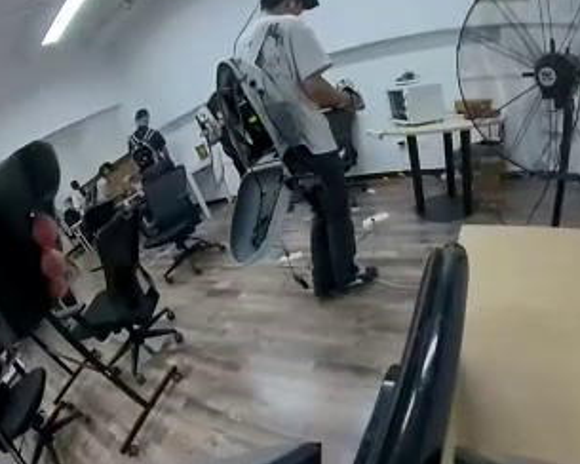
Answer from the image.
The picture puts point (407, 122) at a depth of 1.93 m.
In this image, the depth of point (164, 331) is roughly 2.05 m.
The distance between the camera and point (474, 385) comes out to 0.26 m.
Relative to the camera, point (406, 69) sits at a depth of 2.70 m.
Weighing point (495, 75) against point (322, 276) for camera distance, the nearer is point (495, 75).
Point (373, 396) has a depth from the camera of 1.04 m.
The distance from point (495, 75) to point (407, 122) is 1.02 m.
